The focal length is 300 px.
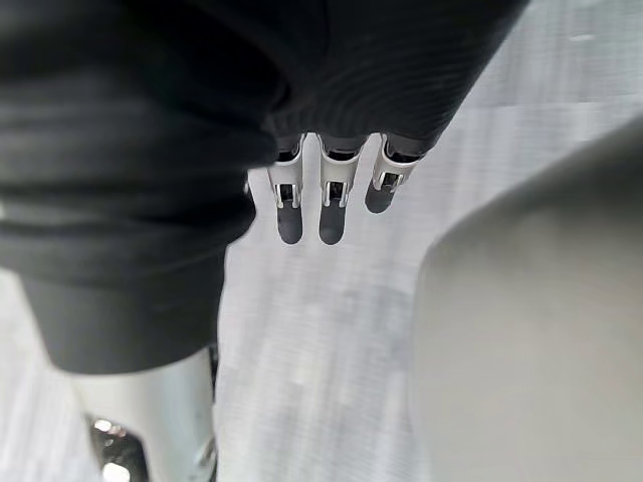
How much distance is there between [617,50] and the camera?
46.5 centimetres

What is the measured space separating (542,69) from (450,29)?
0.65 meters

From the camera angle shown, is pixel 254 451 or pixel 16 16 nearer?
pixel 16 16

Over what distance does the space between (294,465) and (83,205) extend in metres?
0.71

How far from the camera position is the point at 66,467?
3.061 ft

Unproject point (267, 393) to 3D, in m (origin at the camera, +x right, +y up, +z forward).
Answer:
(-0.099, -0.305, 0.661)

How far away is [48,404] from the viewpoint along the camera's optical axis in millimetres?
1030

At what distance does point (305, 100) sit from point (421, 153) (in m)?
0.06

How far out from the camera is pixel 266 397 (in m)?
0.66

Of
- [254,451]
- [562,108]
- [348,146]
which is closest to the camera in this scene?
[348,146]

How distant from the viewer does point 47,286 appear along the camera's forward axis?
4.5 cm

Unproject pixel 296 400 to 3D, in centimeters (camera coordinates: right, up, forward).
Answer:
(-3.3, -30.3, 62.6)

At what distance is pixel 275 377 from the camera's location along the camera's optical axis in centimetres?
65.9

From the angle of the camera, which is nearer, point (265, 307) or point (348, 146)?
point (348, 146)

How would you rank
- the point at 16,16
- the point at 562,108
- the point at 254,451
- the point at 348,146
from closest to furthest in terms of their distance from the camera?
the point at 16,16 < the point at 348,146 < the point at 562,108 < the point at 254,451

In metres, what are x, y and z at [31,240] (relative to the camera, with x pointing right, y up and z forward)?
(-0.040, 0.002, 0.043)

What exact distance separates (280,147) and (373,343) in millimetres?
525

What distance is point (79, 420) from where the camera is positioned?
3.065ft

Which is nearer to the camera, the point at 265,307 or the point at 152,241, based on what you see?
the point at 152,241

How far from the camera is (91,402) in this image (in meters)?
0.05

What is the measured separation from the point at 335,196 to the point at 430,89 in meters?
0.09

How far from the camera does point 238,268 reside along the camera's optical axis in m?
0.76

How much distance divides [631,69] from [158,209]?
71.7cm
